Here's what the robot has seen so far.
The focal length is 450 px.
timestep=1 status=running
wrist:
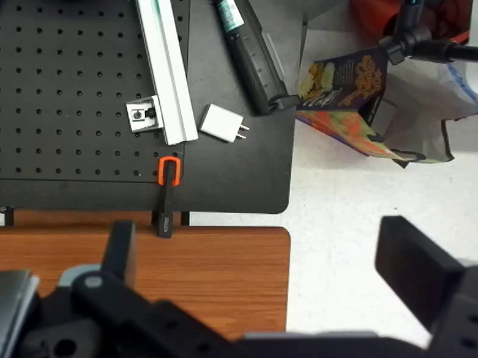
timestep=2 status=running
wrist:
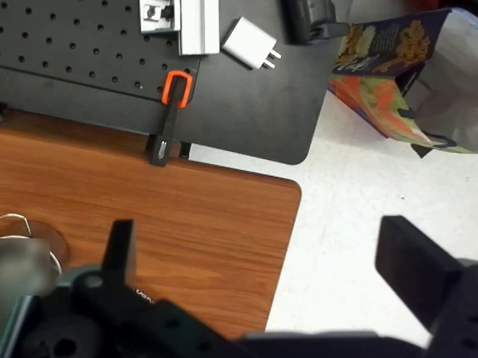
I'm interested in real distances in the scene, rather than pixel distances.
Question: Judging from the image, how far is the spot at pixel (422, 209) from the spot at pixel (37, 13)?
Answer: 1356 mm.

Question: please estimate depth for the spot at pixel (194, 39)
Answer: 462 mm.

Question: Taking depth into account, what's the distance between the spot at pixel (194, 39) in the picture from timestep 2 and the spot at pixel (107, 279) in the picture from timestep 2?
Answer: 391 mm.

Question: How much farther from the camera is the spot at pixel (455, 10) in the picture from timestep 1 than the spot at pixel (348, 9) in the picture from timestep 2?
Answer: 679 mm.

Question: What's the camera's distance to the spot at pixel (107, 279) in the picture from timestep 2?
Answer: 111 mm.

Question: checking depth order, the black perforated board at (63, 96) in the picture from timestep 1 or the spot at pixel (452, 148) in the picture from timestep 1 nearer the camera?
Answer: The black perforated board at (63, 96) in the picture from timestep 1.

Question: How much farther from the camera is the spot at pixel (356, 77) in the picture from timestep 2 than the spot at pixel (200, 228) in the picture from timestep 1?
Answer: 463 mm.

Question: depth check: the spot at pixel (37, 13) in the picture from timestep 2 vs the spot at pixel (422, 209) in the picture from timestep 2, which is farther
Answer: The spot at pixel (422, 209) in the picture from timestep 2.

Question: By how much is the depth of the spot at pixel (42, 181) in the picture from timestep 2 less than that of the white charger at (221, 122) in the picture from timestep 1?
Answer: 111 mm.

